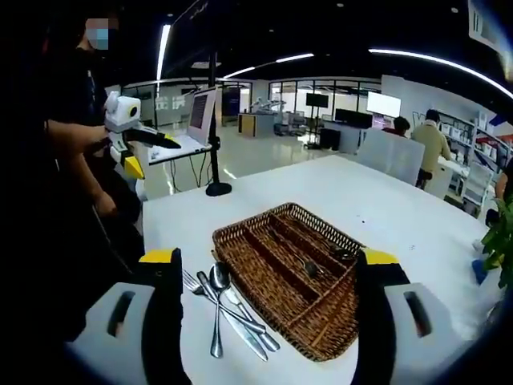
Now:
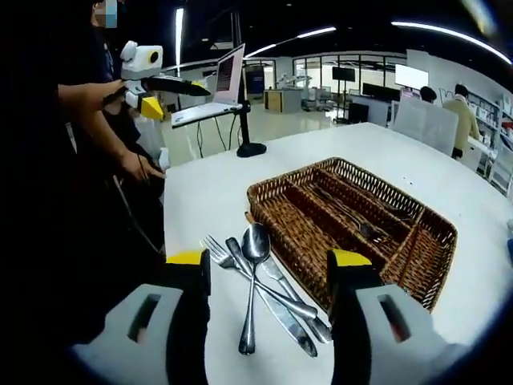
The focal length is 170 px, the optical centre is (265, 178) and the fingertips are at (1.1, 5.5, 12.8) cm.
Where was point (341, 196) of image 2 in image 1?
[291, 238]
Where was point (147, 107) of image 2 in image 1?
[129, 166]
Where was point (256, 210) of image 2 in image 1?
[219, 252]
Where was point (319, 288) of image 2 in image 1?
[266, 312]
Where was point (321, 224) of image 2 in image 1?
[271, 263]
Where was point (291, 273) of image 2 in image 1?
[246, 300]
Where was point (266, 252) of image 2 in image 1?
[227, 284]
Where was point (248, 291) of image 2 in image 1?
[214, 312]
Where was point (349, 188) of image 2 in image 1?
[297, 233]
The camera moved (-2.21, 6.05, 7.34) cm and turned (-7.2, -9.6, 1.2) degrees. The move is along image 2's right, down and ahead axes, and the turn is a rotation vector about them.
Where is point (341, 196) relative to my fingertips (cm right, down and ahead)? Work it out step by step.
In image 1: (291, 238)
Lens distortion: too large to triangulate
Depth: about 32.4 cm
Right of the camera: about 15.6 cm
Down from the camera: about 3.6 cm
Offset = (right, down, depth) - fingertips = (15.6, 3.6, 32.4) - (1.1, 5.5, 12.8) = (14.5, -1.9, 19.6) cm
If I closed now, would that point be between the fingertips? no
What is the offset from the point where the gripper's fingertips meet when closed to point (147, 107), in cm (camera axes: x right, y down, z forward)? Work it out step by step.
In image 1: (129, 166)
Lens distortion: too large to triangulate
Depth: about 18.7 cm
Right of the camera: about -17.1 cm
Down from the camera: about -10.4 cm
Offset = (right, down, depth) - fingertips = (-17.1, -10.4, 18.7) - (1.1, 5.5, 12.8) = (-18.2, -15.9, 5.9) cm
If I closed now, would that point be between the fingertips? no
